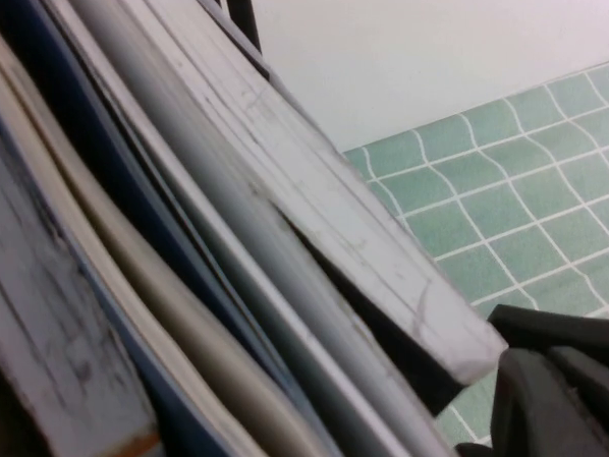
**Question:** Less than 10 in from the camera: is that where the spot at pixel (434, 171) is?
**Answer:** nope

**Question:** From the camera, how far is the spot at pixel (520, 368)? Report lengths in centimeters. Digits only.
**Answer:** 10.3

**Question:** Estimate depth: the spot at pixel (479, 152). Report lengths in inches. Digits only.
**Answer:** 18.7

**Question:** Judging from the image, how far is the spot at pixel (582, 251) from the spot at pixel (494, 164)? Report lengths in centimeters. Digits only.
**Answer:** 8.9

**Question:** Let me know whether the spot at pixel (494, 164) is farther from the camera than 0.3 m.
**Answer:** yep

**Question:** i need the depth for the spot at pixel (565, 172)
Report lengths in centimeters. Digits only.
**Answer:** 47.8

